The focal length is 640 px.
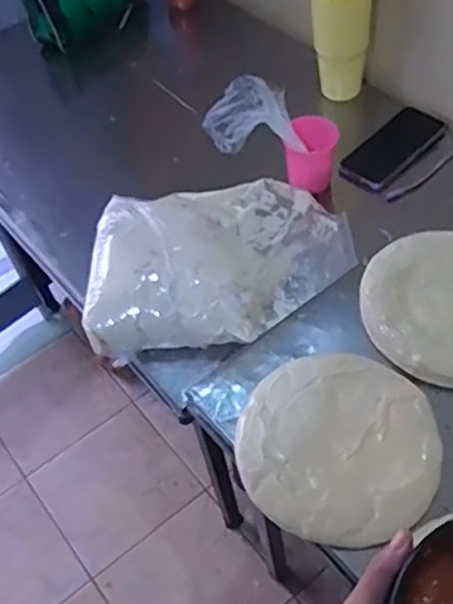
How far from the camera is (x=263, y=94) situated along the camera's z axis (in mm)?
883

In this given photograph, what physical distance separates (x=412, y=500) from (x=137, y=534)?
96.2 cm

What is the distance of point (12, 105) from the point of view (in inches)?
50.89

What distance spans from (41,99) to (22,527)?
91.2cm

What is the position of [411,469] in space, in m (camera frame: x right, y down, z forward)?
(0.172, 0.157, 0.579)

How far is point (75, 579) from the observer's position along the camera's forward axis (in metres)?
1.343

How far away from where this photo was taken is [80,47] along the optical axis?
4.237 feet

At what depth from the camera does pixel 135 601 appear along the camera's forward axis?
131.2 centimetres

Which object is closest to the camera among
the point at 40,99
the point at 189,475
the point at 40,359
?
the point at 40,99

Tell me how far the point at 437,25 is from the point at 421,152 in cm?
22.3

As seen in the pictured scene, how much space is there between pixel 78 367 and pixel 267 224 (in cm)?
96.4

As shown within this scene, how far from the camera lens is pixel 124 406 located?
1596mm

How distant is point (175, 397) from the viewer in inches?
31.95

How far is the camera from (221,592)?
51.00 inches

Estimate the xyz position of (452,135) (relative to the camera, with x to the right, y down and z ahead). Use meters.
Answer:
(0.346, -0.252, 0.986)

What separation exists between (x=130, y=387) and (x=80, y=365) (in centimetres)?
15.4

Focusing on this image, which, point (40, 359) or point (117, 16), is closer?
point (117, 16)

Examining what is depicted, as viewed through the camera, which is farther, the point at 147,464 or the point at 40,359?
the point at 40,359

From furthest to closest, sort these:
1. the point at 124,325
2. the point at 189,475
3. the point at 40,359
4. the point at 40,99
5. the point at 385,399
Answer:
the point at 40,359, the point at 189,475, the point at 40,99, the point at 124,325, the point at 385,399

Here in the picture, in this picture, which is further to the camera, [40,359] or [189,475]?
[40,359]

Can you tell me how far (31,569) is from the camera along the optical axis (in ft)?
4.491

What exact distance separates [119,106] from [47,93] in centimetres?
13.6

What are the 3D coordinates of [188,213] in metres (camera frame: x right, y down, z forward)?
(-0.048, -0.113, 0.850)
